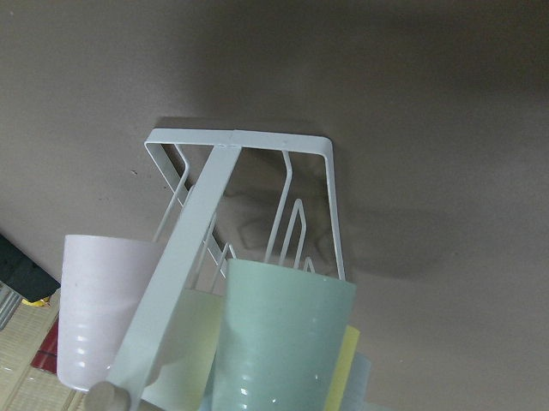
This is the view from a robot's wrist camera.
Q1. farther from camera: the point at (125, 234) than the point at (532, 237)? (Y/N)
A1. Y.

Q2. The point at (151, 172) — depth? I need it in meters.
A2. 0.331 metres.

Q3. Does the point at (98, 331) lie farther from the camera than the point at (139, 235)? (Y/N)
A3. N.

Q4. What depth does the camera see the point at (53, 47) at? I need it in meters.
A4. 0.248 metres.

